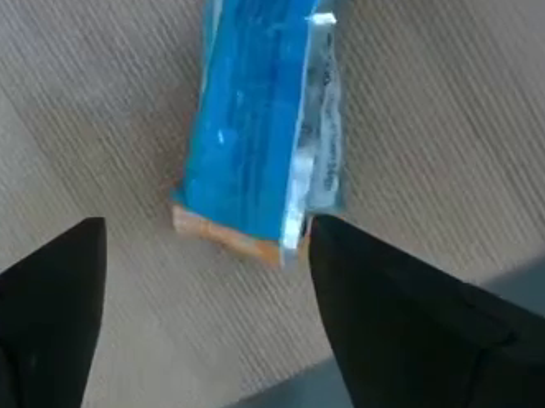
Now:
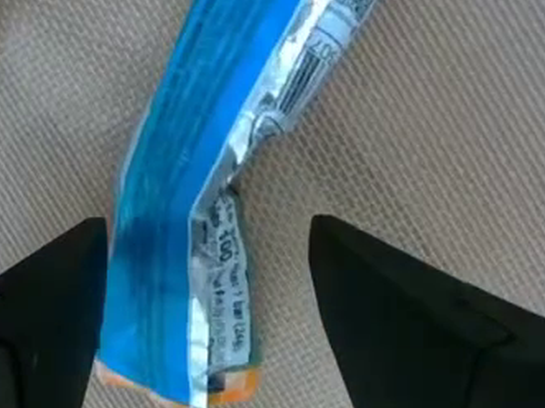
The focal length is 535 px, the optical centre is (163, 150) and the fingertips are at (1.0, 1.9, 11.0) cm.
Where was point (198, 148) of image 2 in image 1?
out of view
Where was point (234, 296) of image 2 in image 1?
[328, 130]
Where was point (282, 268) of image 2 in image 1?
[376, 105]
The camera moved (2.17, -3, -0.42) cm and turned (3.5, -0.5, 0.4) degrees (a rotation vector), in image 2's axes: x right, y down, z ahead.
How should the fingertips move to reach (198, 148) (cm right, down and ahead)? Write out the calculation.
In image 1: out of view, so can't triangulate
Depth by eye ≈ 10.4 cm
Right of the camera = (x - centre x) * depth / focal length = (198 - 163) * 10.4 / 535 = 0.7 cm
Down from the camera = (y - centre y) * depth / focal length = (148 - 150) * 10.4 / 535 = 0.0 cm
From the fingertips = (right, down, depth) - fingertips = (0.7, 0.0, 10.4) - (1.0, 1.9, 11.0) = (-0.3, -1.9, -0.6) cm
Between the fingers? no
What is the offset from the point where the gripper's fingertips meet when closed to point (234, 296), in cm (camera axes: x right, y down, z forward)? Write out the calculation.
In image 1: (328, 130)
Lens distortion: small
With the camera's turn undone = (328, 130) rotated by (-3.5, 0.5, -0.4) degrees = (333, 162)
Parallax in y = 162 - 296 = -134 px
Pixels from centre = 162 - 150 = 12 px
Depth = (focal length * move down - pixels from centre * move ahead) / parallax = (535 * (-3) - 12 * (-0.42)) / (-134) = (-1605 - (-5.04)) / (-134) = -1599.96 / (-134) = 11.9 cm
Right of the camera = (x - centre x) * depth / focal length = (234 - 163) * 11.9 / 535 = 1.6 cm
Down from the camera = (y - centre y) * depth / focal length = (296 - 150) * 11.9 / 535 = 3.2 cm
From the fingertips = (right, down, depth) - fingertips = (1.6, 3.2, 11.9) - (1.0, 1.9, 11.0) = (0.6, 1.3, 0.9) cm
Between the fingers? maybe
